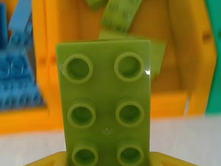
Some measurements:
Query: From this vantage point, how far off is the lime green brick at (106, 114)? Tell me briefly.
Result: 7.9 cm or so.
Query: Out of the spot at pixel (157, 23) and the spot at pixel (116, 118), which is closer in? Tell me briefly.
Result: Looks like the spot at pixel (116, 118).
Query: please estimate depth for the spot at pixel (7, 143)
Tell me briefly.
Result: Close to 24.0 cm.
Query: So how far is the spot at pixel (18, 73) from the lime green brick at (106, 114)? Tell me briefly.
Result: ~16.0 cm
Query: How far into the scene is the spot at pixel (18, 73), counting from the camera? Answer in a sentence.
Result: The spot at pixel (18, 73) sits about 21.1 cm away.
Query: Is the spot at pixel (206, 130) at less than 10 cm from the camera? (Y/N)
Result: N
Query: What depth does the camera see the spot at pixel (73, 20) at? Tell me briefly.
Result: Roughly 21.3 cm from the viewpoint.
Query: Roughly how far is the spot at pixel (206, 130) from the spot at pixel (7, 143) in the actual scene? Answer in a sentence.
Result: The distance is about 21.4 cm.
